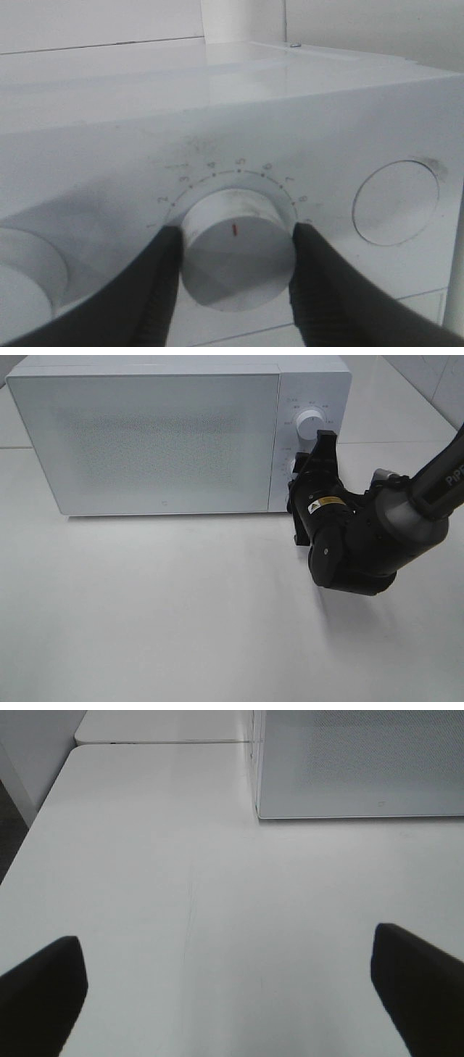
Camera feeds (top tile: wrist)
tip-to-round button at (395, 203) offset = Right 6.1 centimetres, up 0.8 centimetres and forward 1.9 centimetres
